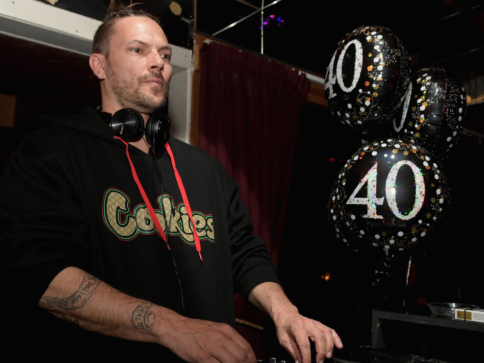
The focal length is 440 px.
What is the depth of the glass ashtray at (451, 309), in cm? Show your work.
Edge pixels: (429, 308), (479, 308)
True size ≈ 17.9 cm
Apparent size = 479 − 429 = 50 px
Depth = focal length × true size ÷ apparent size = 440 × 17.9 ÷ 50 = 157.5 cm
